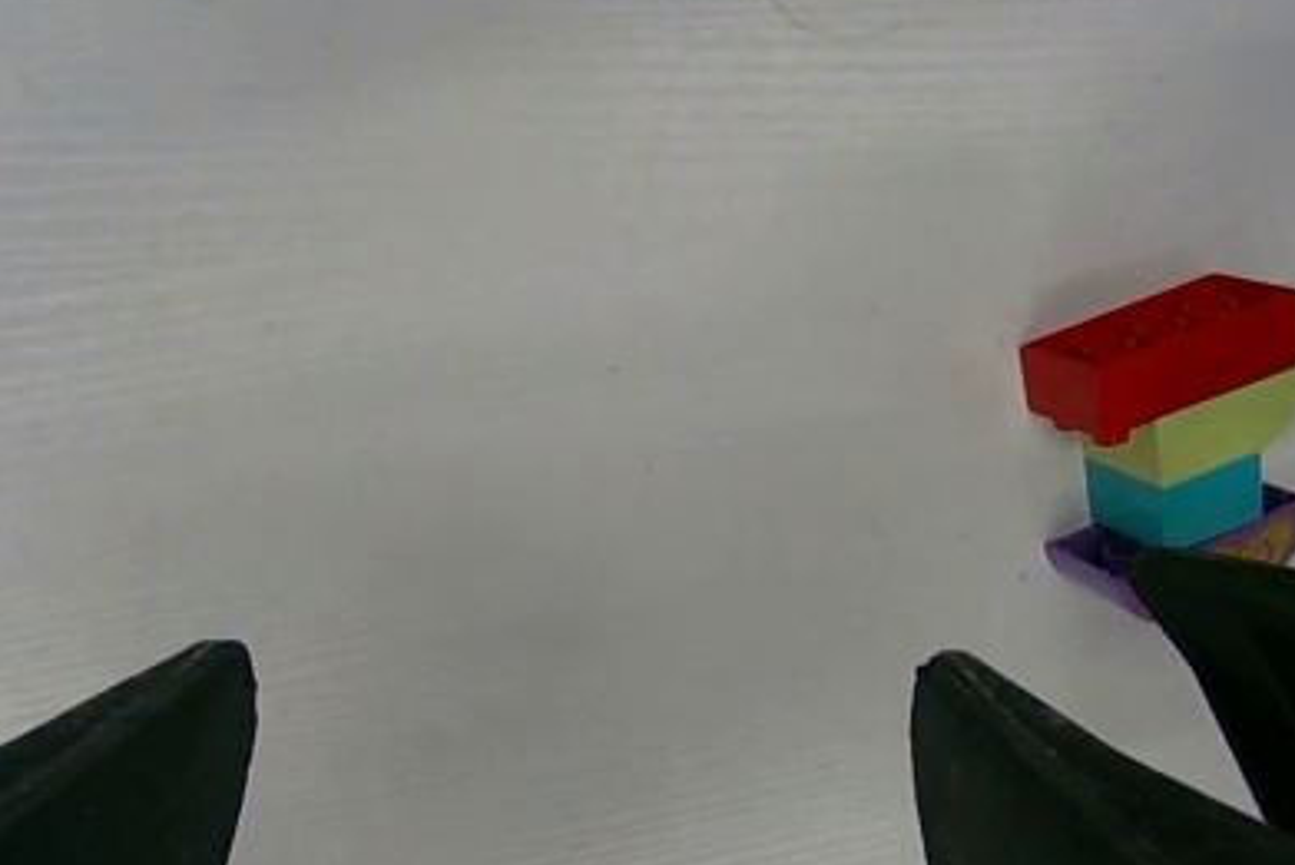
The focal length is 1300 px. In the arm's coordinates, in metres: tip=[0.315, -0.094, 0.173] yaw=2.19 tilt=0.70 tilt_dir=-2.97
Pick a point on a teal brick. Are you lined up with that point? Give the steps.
Teal brick: pixel (1157, 515)
Going straight down, the gripper lands at: (357, 430)
Offset right in the image ≈ 0.198 m
Offset up in the image ≈ -0.028 m
Image right, in the arm's axes = (cos(yaw), sin(yaw)) = (cos(2.19), sin(2.19)) = (-0.580, 0.814)
Image up, in the arm's axes = (-sin(yaw), cos(yaw)) = (-0.814, -0.580)
Move = offset right × image right + offset up × image up = 0.198 × (-0.580, 0.814) + (-0.028) × (-0.814, -0.580) = (-0.092, 0.177) m
New position = tip + move = (0.315, -0.094) + (-0.092, 0.177) = (0.223, 0.083) m
Distance to move = √((-0.092)² + 0.177²) = 0.199 m
Lined up (within 0.02 m)? 0.199 ≥ 0.02, so no
